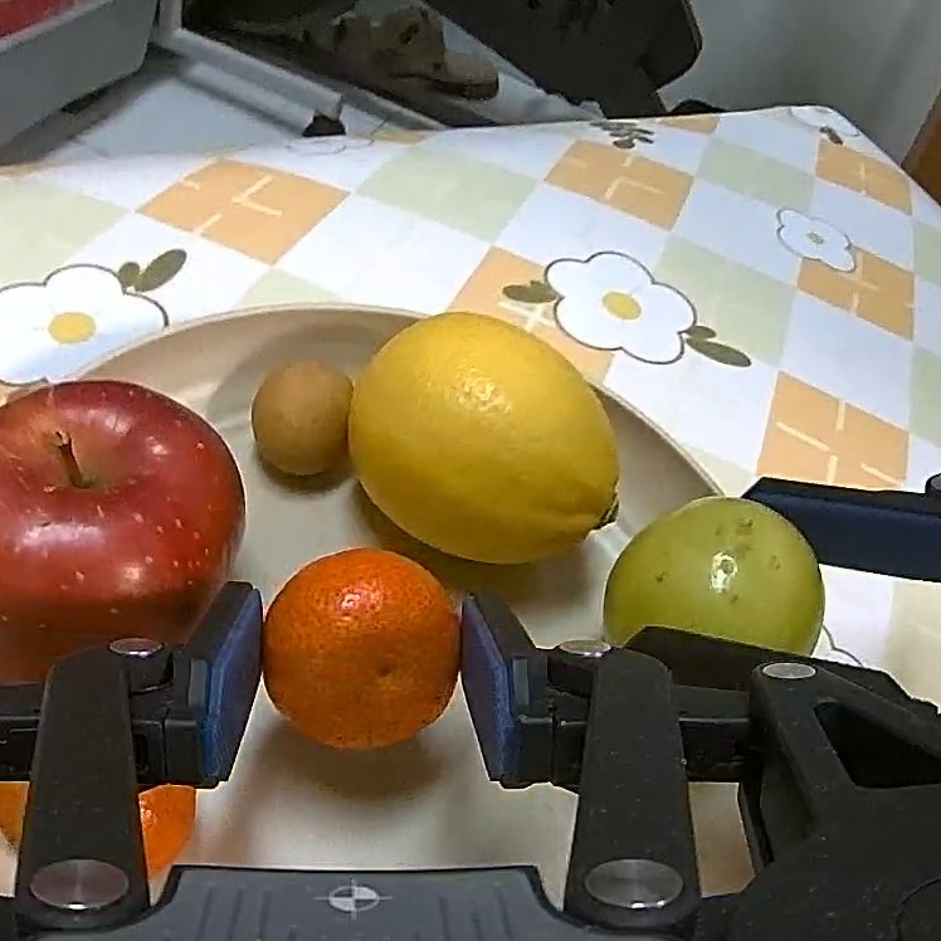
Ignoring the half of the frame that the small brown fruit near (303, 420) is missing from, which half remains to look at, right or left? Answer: left
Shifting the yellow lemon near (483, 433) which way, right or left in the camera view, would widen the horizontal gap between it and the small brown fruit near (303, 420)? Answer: right
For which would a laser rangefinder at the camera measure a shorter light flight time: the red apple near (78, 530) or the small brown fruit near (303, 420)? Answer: the red apple
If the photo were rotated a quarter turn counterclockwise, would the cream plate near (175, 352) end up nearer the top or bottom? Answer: bottom
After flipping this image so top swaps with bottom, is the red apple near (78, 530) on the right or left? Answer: left
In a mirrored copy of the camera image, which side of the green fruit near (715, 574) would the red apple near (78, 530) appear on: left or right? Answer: right
